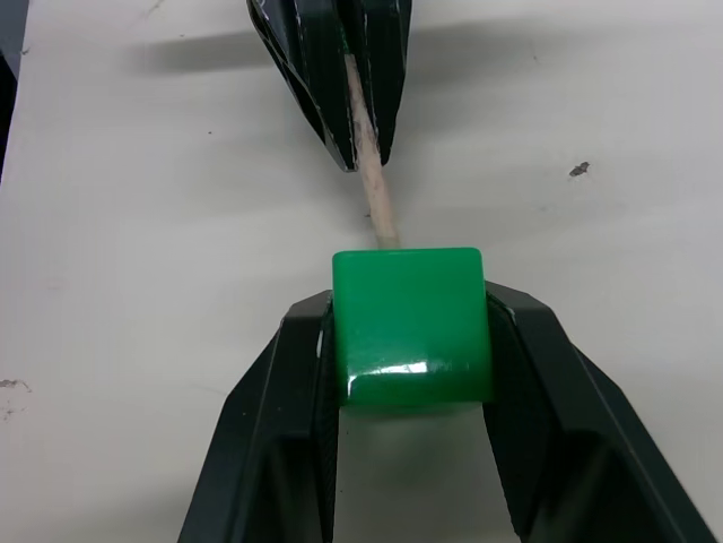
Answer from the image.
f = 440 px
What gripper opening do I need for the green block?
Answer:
27 millimeters.
